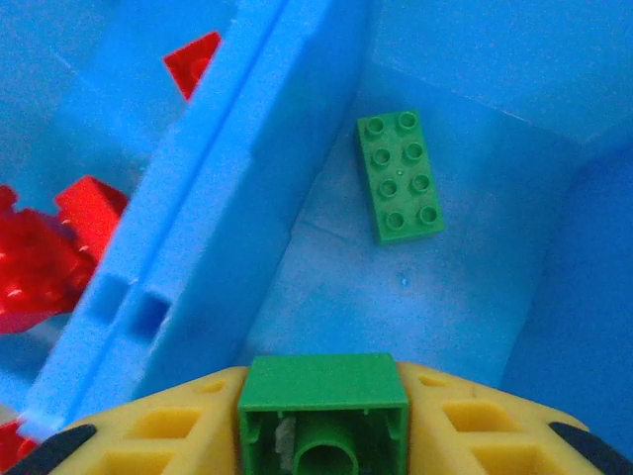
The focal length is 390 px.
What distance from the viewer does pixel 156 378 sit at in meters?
0.097

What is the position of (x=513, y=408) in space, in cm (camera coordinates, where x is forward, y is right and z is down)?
(6.8, 3.5, 3.0)

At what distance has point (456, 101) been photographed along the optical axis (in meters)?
0.211

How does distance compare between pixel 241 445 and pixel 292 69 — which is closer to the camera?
pixel 241 445

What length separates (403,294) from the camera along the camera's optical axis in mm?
198

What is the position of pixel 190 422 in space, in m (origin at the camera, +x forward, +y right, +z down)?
(0.070, -0.023, 0.034)

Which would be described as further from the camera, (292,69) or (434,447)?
(292,69)

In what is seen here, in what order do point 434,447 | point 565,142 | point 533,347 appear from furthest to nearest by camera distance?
1. point 565,142
2. point 533,347
3. point 434,447

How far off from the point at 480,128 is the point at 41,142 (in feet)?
0.797

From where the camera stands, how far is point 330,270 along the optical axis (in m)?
0.200

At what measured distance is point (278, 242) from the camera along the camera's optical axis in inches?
6.95

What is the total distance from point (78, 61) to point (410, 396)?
0.248 meters

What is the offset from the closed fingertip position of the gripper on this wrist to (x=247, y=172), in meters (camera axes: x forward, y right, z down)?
(0.005, -0.019, -0.052)

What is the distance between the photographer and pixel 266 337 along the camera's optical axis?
19.4cm

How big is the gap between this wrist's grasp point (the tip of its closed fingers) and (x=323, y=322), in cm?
10.3

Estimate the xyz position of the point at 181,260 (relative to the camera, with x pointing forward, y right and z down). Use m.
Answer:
(0.092, -0.032, 0.005)

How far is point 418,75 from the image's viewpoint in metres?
0.210

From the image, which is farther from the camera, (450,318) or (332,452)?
(450,318)

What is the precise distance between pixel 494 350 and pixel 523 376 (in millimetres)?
20

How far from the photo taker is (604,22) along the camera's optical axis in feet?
0.466

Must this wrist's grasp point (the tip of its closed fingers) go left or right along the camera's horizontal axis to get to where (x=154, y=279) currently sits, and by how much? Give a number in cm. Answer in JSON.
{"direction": "left", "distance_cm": 4.0}

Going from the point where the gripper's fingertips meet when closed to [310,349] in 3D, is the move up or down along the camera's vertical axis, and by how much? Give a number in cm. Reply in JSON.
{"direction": "down", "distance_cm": 2.1}

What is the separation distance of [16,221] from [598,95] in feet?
0.841

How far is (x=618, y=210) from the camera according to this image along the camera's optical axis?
0.159 meters

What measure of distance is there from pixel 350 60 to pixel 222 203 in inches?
4.14

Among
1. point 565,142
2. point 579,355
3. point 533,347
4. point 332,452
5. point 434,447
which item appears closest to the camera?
point 434,447

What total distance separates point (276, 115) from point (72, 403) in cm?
8.5
